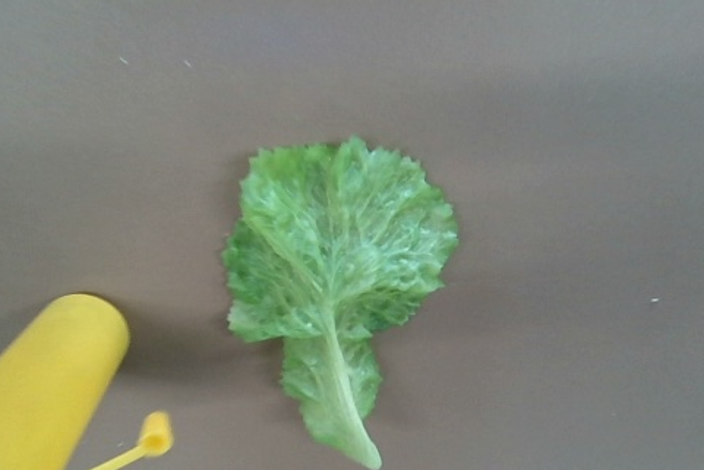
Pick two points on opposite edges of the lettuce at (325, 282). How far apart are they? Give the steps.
True span ≈ 13.3 cm
Opposite edges: (287, 393), (371, 151)
Span in pixels = sqrt((371 - 287)^2 + (393 - 151)^2) = 256 px
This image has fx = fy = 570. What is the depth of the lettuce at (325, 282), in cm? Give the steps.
Depth = focal length * true span / span in pixels = 570 * 13.3 / 256 = 29.6 cm
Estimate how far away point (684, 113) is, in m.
0.272
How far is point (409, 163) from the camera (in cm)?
27.4
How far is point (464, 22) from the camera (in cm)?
25.2
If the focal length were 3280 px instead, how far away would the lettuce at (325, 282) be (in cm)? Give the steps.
Depth = focal length * true span / span in pixels = 3280 * 13.3 / 256 = 170.4 cm
